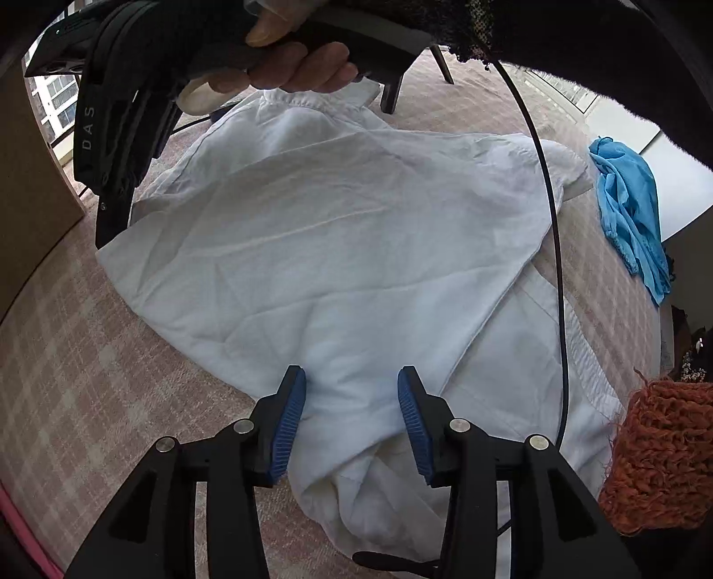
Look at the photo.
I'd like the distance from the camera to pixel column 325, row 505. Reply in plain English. The camera is 107 mm from pixel column 325, row 505.
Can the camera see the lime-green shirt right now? No
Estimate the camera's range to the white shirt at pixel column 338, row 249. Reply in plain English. 158 mm from the camera.
